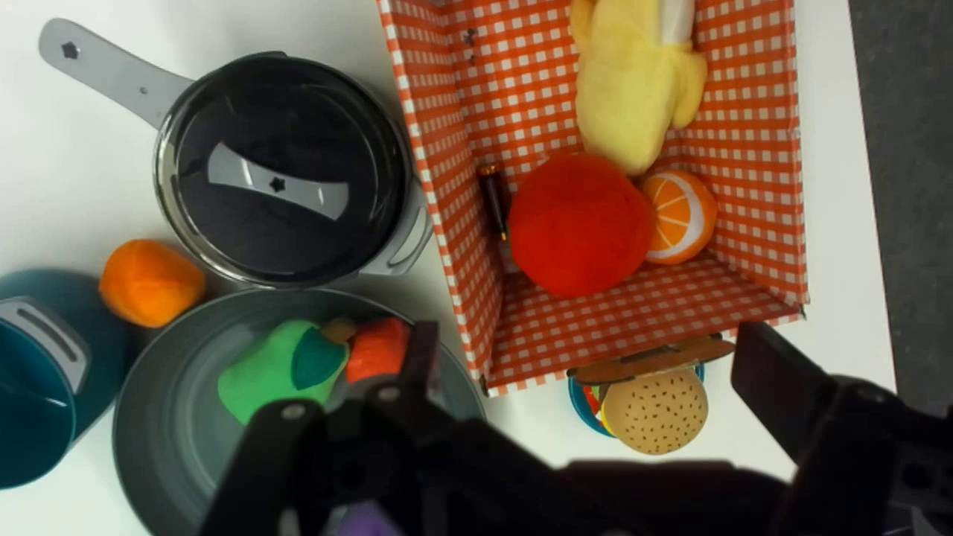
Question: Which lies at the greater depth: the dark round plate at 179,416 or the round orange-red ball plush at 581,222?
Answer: dark round plate

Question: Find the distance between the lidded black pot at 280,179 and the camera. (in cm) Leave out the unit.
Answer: 25.3

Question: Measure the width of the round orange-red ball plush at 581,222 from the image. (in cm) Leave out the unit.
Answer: 7.9

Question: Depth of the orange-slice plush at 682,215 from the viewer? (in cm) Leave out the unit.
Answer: 31.4

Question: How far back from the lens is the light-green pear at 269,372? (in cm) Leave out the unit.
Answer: 32.0

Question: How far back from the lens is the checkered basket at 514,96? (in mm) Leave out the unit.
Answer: 338

